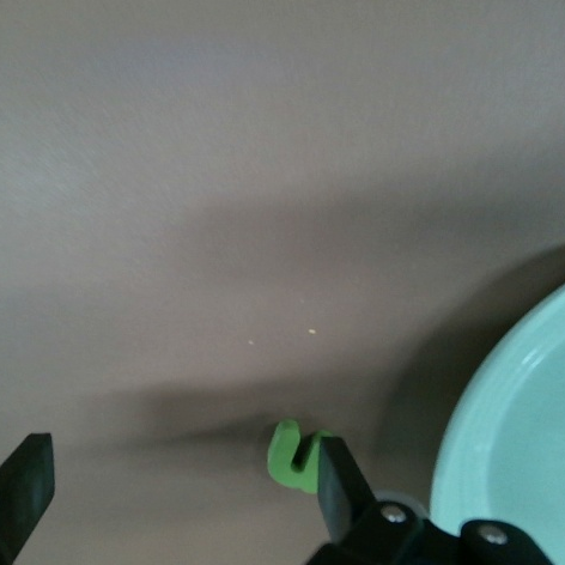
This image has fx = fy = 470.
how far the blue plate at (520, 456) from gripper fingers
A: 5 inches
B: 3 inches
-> A
